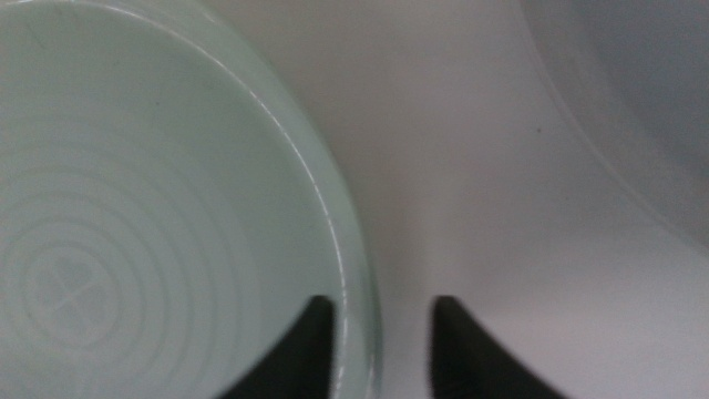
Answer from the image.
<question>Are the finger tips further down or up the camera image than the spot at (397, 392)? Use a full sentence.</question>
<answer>In the camera image, the finger tips appear further up.</answer>
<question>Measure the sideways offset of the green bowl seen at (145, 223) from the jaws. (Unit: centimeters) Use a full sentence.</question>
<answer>For the fingers to line up with the green bowl seen at (145, 223), the hand should shift 7 centimeters left.</answer>
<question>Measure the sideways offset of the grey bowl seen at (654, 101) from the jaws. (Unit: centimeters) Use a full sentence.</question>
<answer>For the fingers to line up with the grey bowl seen at (654, 101), the hand should shift 7 centimeters right.</answer>
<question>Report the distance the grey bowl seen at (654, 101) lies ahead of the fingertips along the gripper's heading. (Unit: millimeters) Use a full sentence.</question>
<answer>The gripper's remaining advance to be level with the grey bowl seen at (654, 101) is 22 millimeters.</answer>
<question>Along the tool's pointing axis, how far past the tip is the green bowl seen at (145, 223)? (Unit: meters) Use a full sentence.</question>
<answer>The fingertips would come level with the green bowl seen at (145, 223) after a forward move of 0.03 meters.</answer>
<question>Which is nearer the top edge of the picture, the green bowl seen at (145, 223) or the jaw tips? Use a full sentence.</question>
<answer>The green bowl seen at (145, 223) is nearer the top of the picture than the jaw tips.</answer>
